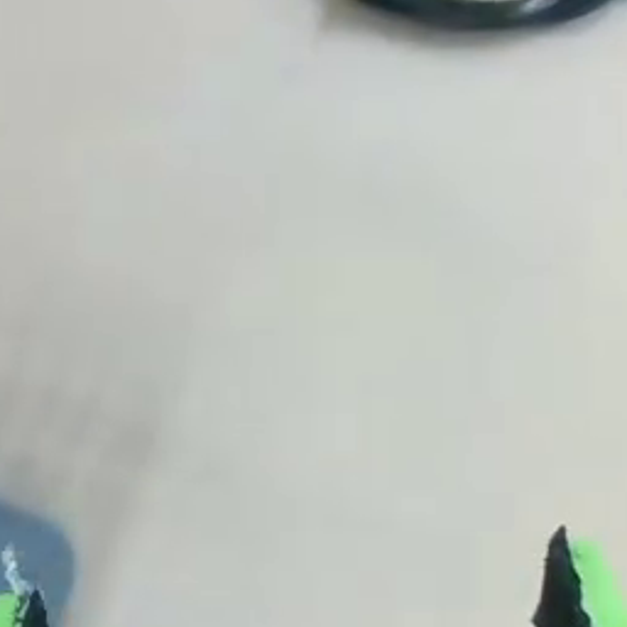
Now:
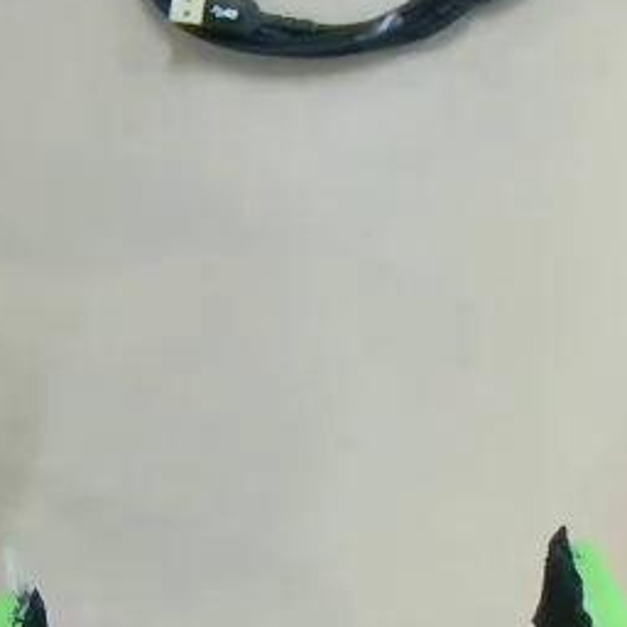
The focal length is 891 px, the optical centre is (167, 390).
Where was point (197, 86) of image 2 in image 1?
[348, 52]
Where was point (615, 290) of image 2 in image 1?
out of view
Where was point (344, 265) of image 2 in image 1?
[490, 242]
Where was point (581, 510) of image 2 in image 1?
out of view
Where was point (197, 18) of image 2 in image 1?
out of view
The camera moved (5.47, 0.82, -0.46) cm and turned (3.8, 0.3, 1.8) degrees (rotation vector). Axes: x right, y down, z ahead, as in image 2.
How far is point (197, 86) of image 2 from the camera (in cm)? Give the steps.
In image 1: (348, 52)
Lens distortion: too large to triangulate
Depth ≈ 34.7 cm
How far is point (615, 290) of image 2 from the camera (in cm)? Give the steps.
In image 1: out of view, so can't triangulate
Depth ≈ 32.7 cm
